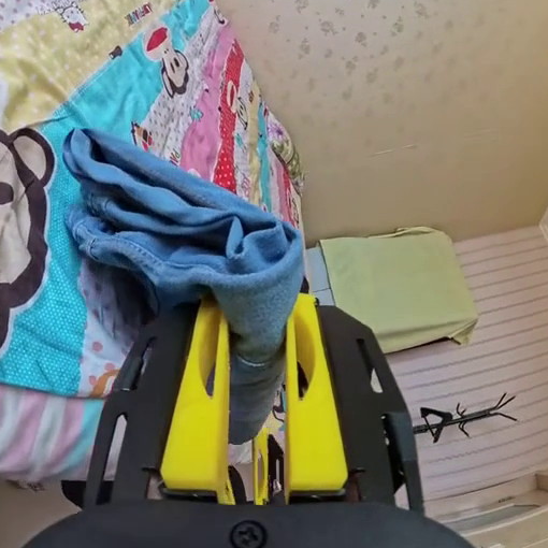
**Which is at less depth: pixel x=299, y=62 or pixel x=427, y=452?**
pixel x=299, y=62

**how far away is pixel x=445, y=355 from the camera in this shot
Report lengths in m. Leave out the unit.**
2.56

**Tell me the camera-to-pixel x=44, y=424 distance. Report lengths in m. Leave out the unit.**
0.20

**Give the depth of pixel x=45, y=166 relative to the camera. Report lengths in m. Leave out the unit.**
0.27

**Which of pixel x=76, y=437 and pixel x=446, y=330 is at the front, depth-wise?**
pixel x=76, y=437

